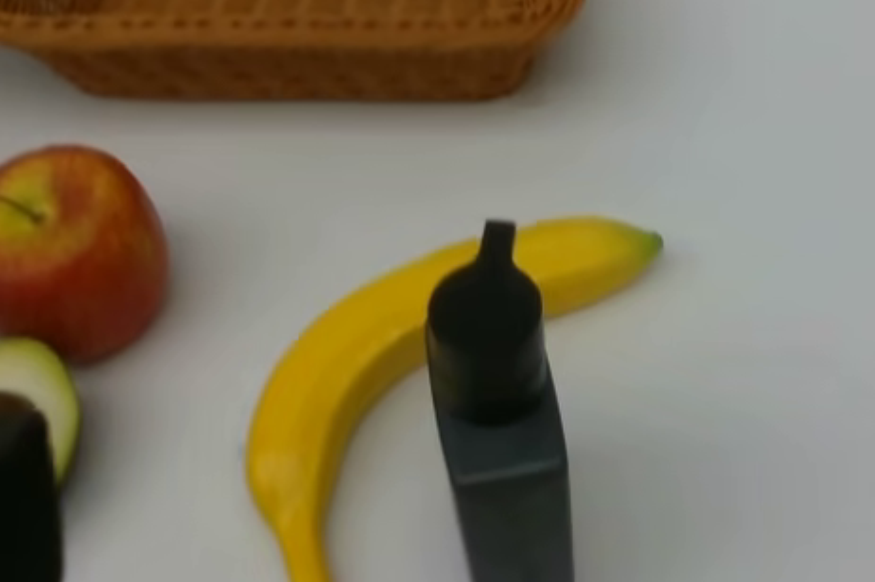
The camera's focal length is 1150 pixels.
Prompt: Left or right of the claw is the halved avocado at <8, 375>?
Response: Should be left.

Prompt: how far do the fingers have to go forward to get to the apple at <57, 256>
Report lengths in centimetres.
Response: 29.3 cm or so.

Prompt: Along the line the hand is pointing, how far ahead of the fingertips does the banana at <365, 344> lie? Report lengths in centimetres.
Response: Roughly 28.0 cm ahead of the tips.

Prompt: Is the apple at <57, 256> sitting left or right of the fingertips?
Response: Pretty sure it's left.

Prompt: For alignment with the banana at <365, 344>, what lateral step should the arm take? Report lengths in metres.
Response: 0.038 m to the left, more or less.

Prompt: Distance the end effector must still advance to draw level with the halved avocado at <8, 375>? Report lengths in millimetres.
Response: The halved avocado at <8, 375>: 271 mm.

